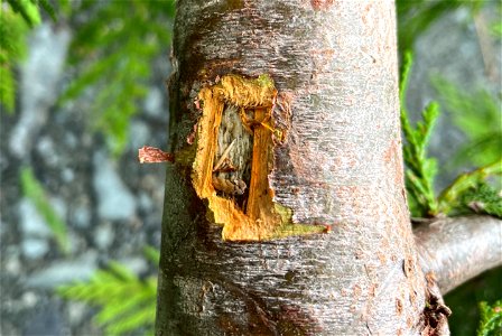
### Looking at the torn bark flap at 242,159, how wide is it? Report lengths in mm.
19 millimetres.

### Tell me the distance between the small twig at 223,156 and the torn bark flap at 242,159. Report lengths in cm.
0.4 centimetres.

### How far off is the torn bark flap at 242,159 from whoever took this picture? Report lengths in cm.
17.7 centimetres.

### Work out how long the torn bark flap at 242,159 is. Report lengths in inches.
1.3 inches.

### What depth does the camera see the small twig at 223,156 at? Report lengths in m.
0.178 metres.

